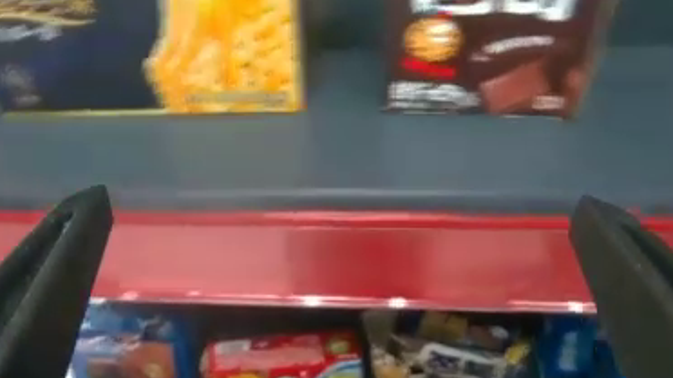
Seen from the camera, which is farther off, the surface at x=502, y=322 or the surface at x=672, y=339?
I'd go with the surface at x=502, y=322.

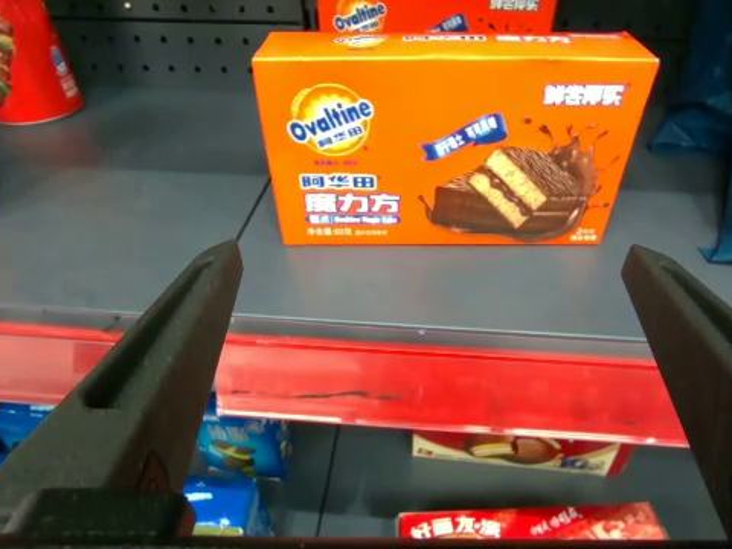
Seen from the camera, which is farther off, the surface at x=572, y=412 or the surface at x=388, y=513?
I'd go with the surface at x=388, y=513.

